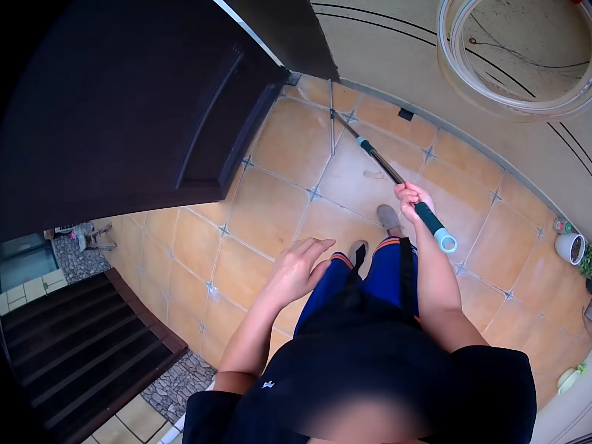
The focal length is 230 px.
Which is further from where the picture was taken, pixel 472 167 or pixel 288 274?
pixel 472 167

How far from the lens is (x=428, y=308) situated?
0.326 m

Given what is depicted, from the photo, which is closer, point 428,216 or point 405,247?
point 428,216

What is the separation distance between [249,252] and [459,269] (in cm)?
130.5

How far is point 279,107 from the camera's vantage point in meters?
1.315

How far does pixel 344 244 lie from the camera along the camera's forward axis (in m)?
1.285

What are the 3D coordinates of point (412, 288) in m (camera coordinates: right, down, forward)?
(0.239, 0.139, 0.410)

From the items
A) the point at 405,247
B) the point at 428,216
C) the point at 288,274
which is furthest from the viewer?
the point at 405,247

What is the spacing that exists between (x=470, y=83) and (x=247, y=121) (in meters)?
1.143

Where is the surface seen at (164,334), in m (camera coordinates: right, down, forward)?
(-1.450, 1.151, 1.904)

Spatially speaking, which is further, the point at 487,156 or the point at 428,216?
the point at 487,156

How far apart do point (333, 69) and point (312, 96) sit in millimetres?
253

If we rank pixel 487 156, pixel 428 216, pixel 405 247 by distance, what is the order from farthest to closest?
pixel 487 156 > pixel 405 247 > pixel 428 216

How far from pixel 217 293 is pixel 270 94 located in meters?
1.444

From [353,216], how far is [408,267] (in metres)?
0.808

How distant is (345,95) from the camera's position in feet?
3.893

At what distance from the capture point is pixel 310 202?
133.3 cm

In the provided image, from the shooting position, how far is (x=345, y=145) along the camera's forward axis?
1225mm

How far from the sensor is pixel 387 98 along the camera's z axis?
1.074 meters

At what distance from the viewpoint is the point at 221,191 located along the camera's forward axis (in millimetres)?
1413

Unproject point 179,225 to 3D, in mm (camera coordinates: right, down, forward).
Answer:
(-969, 24, 1694)

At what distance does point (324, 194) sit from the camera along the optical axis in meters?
1.305

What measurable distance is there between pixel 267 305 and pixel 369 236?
0.998 metres
